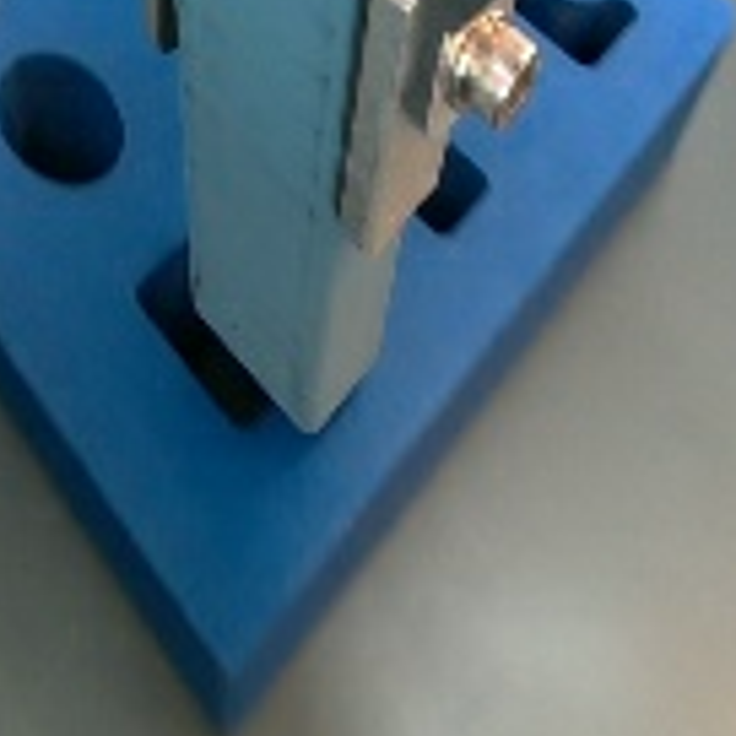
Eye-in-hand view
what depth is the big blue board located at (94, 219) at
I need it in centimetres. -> 21.4 centimetres.
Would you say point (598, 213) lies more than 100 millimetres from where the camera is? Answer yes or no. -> Yes.
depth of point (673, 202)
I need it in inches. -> 12.3 inches.
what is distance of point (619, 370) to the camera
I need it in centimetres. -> 28.1 centimetres.
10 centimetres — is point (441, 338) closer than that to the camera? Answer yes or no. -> No.
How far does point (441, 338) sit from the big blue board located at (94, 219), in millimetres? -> 92 millimetres.
